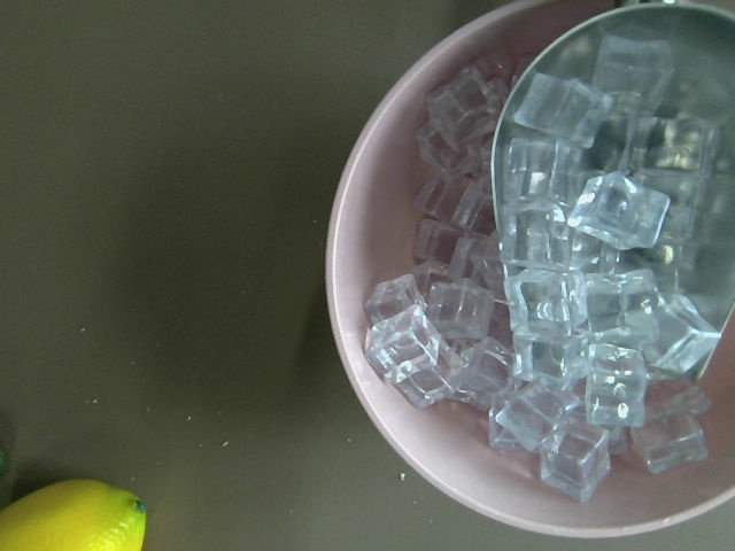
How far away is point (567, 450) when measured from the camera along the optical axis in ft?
0.707

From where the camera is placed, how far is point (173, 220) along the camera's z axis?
287 millimetres

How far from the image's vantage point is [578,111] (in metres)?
0.199

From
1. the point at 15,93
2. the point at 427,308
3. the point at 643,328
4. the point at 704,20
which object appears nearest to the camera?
the point at 704,20

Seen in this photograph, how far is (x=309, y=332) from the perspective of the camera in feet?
0.957

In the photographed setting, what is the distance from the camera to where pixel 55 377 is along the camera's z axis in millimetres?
290

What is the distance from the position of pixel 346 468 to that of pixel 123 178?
200 mm

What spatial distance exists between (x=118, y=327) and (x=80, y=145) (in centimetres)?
10.0

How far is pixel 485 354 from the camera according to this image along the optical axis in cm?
23.4

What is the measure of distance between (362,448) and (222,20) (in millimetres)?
244

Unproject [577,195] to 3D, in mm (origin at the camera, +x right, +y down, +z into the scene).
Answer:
(79, -30, 202)

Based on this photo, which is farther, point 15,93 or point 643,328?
point 15,93

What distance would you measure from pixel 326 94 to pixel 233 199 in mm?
75

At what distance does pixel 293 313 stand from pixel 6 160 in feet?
0.570

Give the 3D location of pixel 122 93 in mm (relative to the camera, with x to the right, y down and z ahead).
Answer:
(-131, -96, 282)

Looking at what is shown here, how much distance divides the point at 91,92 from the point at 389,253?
181mm

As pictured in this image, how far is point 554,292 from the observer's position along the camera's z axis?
0.204 metres

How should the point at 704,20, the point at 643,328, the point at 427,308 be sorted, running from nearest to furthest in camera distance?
1. the point at 704,20
2. the point at 643,328
3. the point at 427,308

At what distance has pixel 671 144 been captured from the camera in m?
0.201

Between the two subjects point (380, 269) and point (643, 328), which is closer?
point (643, 328)

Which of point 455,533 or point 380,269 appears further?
point 455,533

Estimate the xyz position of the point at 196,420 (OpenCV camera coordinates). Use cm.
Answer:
(-9.5, 8.1, 29.3)

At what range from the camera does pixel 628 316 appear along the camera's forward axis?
200 millimetres
